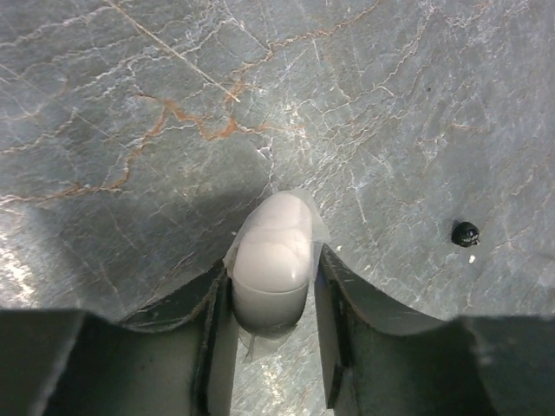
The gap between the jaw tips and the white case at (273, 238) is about 0.036 metres.
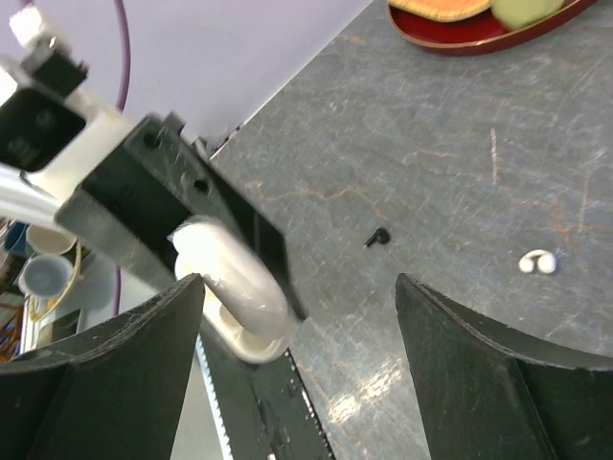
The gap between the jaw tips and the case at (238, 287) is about 0.026 metres.
